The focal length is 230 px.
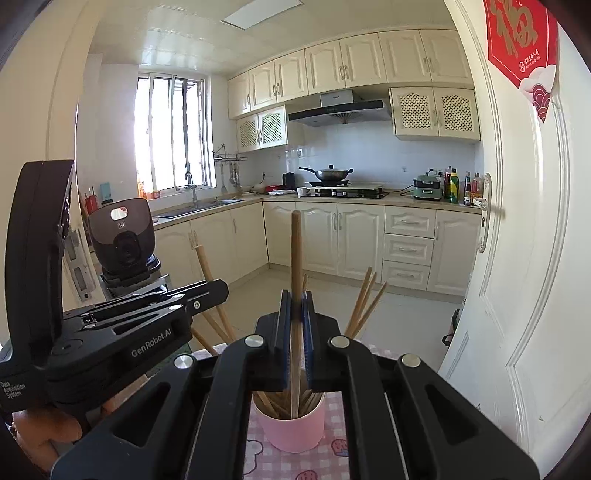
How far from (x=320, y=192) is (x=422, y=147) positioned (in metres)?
1.077

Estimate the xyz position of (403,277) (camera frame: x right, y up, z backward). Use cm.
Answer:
(88.8, -29.9, -168.3)

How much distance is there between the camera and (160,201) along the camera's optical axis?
1.883 m

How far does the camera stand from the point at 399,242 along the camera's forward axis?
5.341 feet

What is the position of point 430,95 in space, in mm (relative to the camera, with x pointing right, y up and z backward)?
(1107, 1178, -1319)

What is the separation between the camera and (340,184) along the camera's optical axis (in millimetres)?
2087

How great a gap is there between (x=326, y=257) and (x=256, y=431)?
72.85 inches

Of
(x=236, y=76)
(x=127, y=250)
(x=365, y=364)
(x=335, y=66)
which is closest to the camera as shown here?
(x=365, y=364)

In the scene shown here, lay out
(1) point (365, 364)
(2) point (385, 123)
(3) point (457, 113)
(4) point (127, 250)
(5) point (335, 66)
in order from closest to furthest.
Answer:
(1) point (365, 364) < (4) point (127, 250) < (3) point (457, 113) < (5) point (335, 66) < (2) point (385, 123)

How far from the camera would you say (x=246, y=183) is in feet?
9.058

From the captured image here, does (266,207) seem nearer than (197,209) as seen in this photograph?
No

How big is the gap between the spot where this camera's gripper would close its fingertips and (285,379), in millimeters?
64

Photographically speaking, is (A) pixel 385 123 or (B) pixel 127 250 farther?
(A) pixel 385 123

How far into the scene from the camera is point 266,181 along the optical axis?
2823 millimetres

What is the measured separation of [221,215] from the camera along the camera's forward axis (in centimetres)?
183.5

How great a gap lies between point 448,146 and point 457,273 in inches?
43.83

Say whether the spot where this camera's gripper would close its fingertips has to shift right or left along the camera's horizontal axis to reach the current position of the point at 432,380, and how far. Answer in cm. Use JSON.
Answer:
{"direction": "right", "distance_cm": 4.3}

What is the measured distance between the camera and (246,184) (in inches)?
108.74

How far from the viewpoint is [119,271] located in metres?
0.677

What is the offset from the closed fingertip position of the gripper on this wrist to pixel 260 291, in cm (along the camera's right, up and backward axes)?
(-30.6, -42.4, -185.9)

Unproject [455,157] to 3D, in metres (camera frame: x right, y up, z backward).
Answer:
(1.447, 0.741, -1.563)

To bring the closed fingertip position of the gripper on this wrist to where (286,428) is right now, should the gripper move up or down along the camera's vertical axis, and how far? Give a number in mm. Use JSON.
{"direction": "down", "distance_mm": 153}

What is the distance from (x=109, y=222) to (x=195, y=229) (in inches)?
40.42

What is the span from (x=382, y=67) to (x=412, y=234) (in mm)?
1399

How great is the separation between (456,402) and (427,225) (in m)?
1.705

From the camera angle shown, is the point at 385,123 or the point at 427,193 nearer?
the point at 427,193

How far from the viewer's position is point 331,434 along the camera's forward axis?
221mm
